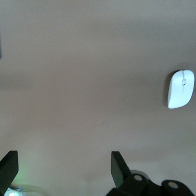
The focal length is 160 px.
Is the mouse at 181,88's width under 100 mm? Reply YES or NO. YES
Depth estimate for the mouse at 181,88, please. Roughly is fine. I'd estimate 402 mm.
